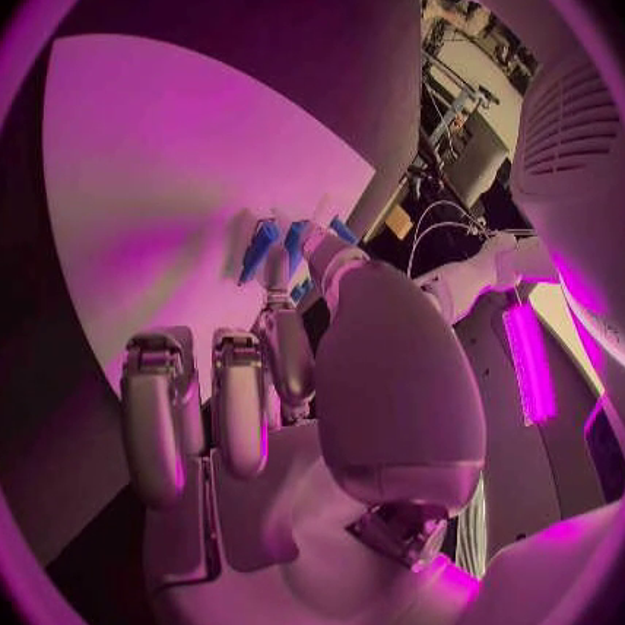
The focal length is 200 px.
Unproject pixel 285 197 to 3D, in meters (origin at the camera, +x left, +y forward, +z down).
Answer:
(0.023, 0.155, -0.078)

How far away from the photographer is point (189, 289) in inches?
4.93

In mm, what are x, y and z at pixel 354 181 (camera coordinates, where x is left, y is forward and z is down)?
(-61, 260, -153)

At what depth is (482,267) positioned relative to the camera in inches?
14.83

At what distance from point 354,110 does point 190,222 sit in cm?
16.0

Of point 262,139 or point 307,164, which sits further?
point 307,164

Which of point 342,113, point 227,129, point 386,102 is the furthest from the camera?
point 386,102

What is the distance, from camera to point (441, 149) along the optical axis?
103.5 cm

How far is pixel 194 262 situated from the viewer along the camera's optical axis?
0.378 ft

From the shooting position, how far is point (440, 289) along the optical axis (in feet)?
1.200

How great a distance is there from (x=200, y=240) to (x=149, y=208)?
1.64 inches

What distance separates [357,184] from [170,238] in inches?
10.70

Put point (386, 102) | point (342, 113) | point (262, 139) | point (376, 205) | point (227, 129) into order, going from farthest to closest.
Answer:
point (376, 205), point (386, 102), point (342, 113), point (262, 139), point (227, 129)

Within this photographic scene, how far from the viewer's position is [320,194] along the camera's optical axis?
0.666 ft

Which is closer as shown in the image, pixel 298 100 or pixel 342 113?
pixel 298 100

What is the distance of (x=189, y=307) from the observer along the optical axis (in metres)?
0.137

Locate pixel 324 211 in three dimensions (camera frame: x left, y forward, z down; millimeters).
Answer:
(-16, 240, -104)

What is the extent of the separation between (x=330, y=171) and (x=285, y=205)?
0.215 ft

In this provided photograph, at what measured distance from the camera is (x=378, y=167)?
12.40 inches

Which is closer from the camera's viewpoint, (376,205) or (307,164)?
(307,164)

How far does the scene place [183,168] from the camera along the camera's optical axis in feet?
0.230

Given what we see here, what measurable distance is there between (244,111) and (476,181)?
5.206 ft

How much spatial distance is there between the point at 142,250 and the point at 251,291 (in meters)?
0.142
